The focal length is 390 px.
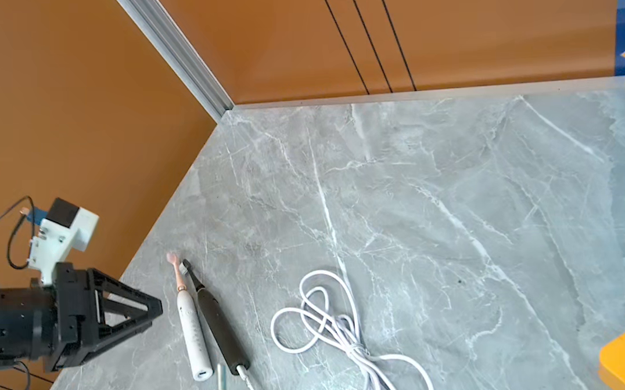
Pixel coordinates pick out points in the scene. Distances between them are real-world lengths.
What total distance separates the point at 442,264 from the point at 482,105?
0.194m

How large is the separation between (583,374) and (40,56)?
75.2cm

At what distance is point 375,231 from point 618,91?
0.243 m

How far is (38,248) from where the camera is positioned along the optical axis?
31.5 cm

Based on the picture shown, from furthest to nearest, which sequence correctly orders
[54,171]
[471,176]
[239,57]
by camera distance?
[239,57] > [54,171] > [471,176]

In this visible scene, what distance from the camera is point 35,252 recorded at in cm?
31.3

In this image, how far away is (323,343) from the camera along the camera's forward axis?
1.366ft

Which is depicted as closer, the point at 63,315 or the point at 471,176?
the point at 63,315

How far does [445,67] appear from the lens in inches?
22.20

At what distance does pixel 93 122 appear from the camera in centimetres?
64.3

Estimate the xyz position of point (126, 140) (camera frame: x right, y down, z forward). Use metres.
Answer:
(-0.350, -0.099, 0.693)

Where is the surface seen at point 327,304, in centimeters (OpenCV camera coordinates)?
(1.4, 11.2, 43.0)

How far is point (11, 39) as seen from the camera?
539mm

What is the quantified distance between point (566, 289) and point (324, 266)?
218 millimetres

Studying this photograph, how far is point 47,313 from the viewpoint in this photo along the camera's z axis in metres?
0.270

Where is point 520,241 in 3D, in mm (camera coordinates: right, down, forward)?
(180, 42, 400)

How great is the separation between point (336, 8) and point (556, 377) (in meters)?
0.447

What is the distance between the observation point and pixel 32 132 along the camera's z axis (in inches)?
22.33

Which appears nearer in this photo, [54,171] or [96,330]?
[96,330]

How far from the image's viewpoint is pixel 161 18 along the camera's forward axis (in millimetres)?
702

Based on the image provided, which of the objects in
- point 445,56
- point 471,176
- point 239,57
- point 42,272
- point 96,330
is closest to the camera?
point 96,330

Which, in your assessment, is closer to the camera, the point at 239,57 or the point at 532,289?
the point at 532,289

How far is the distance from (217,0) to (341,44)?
20.8 centimetres
